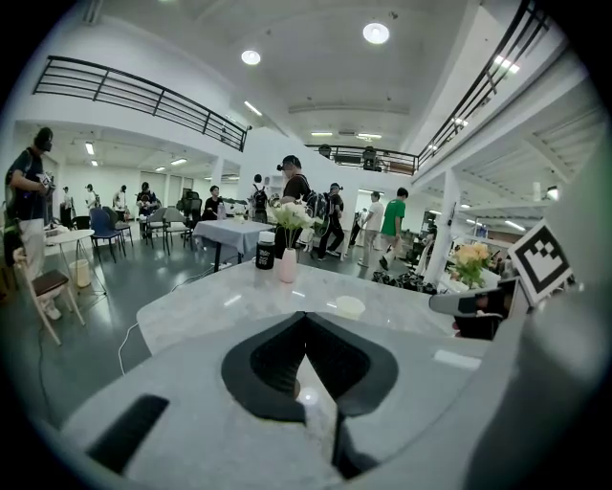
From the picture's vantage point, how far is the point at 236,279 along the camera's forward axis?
0.481 metres

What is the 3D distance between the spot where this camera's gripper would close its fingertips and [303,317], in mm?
16

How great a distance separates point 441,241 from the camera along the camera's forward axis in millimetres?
2068

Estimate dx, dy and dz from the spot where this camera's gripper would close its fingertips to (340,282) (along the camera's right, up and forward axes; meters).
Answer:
(0.141, -0.124, 0.489)

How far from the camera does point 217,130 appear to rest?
133.41 inches

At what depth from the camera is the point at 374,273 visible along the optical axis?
99.91 inches

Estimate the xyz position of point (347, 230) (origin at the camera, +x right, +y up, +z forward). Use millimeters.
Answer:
(999, 271, 3411)

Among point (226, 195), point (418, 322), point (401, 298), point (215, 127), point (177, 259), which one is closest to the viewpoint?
point (418, 322)

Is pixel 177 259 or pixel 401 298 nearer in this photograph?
pixel 401 298

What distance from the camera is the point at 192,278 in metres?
1.582

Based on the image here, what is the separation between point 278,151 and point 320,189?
173.8cm

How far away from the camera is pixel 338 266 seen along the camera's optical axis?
2.919m

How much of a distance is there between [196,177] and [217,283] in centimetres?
594.4

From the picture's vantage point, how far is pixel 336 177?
11.744 feet

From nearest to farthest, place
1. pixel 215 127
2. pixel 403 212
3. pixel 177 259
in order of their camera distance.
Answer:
pixel 177 259
pixel 403 212
pixel 215 127

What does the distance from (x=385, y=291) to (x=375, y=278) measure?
2086 millimetres

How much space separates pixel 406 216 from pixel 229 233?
18.920 feet

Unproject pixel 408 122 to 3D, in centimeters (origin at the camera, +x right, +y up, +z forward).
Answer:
(409.1, 476.5, 405.3)

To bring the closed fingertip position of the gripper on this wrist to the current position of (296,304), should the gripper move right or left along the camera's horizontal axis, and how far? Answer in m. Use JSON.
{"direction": "left", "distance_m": 0.035}

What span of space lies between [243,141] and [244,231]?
15.464 feet

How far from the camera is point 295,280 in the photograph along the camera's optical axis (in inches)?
21.90

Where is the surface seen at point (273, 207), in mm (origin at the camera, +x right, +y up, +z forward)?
(-113, 120, 496)

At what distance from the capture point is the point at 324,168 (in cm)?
360.7

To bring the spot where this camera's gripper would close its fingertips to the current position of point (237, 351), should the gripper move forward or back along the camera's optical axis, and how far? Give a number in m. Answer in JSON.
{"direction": "back", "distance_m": 0.055}

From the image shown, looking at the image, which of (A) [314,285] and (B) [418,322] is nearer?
(B) [418,322]

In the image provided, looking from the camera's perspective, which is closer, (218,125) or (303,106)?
(218,125)

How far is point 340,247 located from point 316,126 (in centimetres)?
637.7
